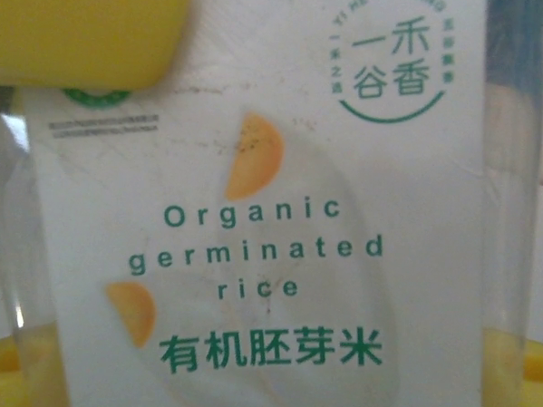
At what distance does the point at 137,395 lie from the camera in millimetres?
67

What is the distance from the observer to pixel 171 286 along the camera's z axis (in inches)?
2.54

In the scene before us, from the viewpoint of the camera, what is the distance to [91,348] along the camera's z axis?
65 millimetres

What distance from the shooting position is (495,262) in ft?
1.407

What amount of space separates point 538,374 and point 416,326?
0.023m

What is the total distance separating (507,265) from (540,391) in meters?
0.440

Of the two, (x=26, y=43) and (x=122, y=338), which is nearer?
(x=26, y=43)

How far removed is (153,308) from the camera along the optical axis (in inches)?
2.56

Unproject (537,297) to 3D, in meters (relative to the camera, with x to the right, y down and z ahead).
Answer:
(0.297, 0.105, 0.396)

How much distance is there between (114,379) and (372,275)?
52 millimetres

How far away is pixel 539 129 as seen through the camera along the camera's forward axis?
0.467 metres

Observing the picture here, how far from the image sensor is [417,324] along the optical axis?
66 millimetres

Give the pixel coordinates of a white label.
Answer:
(254, 210)

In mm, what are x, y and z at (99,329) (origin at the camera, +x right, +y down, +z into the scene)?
(-32, 23, 65)

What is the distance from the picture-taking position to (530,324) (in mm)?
376
